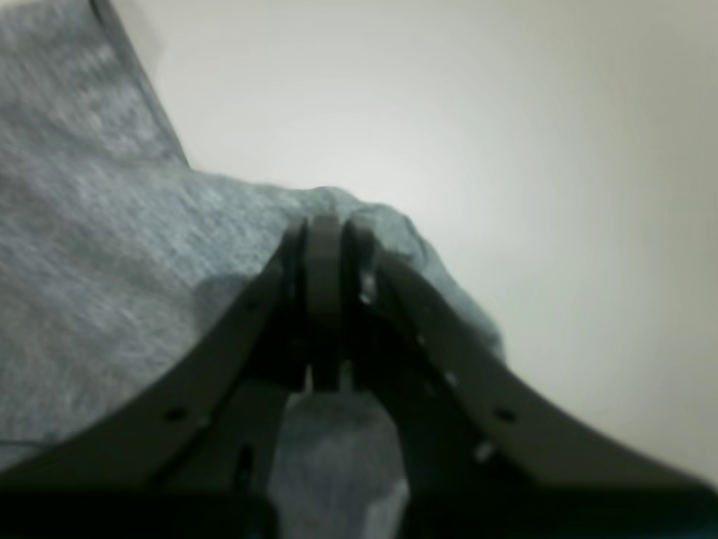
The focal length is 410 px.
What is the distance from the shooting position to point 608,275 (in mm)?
169

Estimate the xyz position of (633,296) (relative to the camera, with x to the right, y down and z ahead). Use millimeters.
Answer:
(116, 11, 170)

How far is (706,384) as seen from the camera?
0.572 ft

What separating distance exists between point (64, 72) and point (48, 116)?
0.051 feet

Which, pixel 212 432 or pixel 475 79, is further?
pixel 475 79

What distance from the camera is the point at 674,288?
0.172 m

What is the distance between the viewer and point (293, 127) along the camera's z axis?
0.154 metres

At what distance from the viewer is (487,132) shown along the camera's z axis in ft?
0.528

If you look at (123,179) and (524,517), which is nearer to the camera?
(524,517)

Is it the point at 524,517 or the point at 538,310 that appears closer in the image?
the point at 524,517

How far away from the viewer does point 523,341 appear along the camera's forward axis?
166 millimetres

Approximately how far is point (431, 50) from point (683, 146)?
0.371 ft

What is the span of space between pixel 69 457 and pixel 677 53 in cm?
23.2

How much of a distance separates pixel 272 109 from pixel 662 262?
0.561ft

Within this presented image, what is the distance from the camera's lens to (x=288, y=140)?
0.154m

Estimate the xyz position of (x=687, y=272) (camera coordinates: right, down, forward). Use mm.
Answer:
(140, 1, 172)

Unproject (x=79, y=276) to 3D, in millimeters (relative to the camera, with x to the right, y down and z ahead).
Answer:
(-90, 2, 133)

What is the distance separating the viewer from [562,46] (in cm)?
16.2

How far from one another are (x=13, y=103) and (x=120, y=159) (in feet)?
0.125

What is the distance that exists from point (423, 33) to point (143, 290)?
5.45 inches

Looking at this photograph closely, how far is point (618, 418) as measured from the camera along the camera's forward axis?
0.171m
